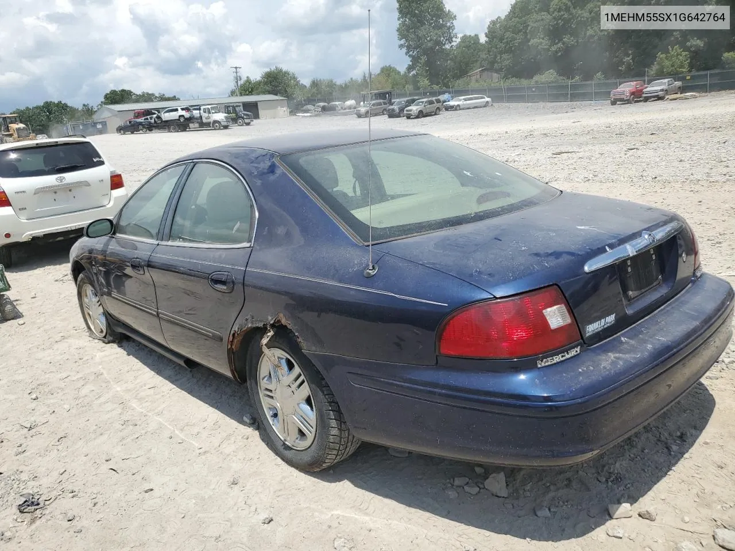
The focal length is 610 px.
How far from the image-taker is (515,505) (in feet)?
8.85

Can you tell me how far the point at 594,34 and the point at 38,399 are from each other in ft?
256

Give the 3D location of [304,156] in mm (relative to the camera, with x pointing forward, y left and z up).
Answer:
(3336, 345, 651)

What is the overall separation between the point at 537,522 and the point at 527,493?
190mm

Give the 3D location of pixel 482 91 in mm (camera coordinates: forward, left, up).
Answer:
(59969, -11357, 18154)

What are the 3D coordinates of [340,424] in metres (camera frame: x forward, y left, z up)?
(2.82, 0.13, -0.69)

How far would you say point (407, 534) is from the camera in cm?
259

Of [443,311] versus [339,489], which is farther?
[339,489]

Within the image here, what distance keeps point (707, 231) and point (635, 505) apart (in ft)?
14.7

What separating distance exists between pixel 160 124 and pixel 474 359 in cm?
6154

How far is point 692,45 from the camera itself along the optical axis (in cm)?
5450

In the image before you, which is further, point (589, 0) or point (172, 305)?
point (589, 0)

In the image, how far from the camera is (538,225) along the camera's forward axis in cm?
275

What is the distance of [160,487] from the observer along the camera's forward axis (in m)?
3.16

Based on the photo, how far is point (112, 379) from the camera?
455cm

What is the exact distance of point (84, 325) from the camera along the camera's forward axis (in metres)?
5.84

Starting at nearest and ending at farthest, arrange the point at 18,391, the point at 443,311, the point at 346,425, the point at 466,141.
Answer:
the point at 443,311 < the point at 346,425 < the point at 18,391 < the point at 466,141

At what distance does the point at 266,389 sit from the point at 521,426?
4.88ft

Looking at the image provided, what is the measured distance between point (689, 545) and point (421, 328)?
1.32m

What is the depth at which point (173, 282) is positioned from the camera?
365 cm

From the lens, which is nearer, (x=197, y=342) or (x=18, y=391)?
(x=197, y=342)

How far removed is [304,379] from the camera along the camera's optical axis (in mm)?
2945

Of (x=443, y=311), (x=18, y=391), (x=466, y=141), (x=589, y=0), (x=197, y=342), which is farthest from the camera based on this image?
(x=589, y=0)
